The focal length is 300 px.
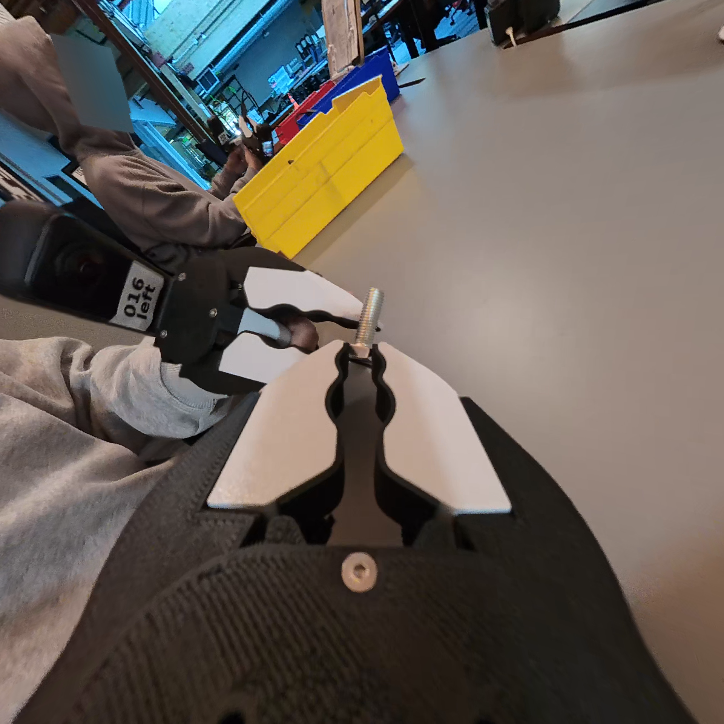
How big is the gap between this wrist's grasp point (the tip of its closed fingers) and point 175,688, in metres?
0.120

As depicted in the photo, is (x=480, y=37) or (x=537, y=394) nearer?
(x=537, y=394)

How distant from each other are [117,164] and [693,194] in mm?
1202

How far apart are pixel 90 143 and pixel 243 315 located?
1.136 meters

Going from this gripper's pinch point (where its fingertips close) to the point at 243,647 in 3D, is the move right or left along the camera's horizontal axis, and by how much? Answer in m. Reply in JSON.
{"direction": "left", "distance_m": 0.016}

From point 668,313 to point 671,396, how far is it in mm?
48

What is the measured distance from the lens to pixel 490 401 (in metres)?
0.183

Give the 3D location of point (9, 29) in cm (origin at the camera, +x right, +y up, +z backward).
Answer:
(-87.1, 82.0, -75.1)

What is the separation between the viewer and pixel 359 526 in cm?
18.3

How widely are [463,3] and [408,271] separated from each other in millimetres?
6969

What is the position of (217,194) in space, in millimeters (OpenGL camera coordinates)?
(-568, 655, -1190)

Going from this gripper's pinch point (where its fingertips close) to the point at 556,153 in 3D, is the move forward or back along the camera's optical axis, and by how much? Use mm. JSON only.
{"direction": "forward", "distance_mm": 137}

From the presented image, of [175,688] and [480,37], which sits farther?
[480,37]

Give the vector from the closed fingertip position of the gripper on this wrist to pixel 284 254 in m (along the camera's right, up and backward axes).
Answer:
(-0.131, 0.175, -0.369)

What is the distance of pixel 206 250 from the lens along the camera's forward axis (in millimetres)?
980

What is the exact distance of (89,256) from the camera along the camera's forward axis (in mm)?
147

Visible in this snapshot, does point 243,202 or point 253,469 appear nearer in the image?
point 253,469

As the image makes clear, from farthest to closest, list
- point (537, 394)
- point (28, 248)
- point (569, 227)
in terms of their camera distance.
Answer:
point (569, 227)
point (537, 394)
point (28, 248)

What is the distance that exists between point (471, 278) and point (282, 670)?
0.259 meters

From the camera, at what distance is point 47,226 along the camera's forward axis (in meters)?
0.127

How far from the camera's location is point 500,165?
0.325 m

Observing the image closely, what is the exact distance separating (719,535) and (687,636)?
0.036 meters

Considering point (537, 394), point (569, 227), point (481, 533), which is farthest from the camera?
point (569, 227)

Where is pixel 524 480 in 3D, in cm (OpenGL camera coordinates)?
(3.8, -2.8, -7.1)

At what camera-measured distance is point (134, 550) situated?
56 millimetres

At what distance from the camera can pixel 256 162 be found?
41.72 inches

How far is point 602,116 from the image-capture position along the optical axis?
0.275 meters
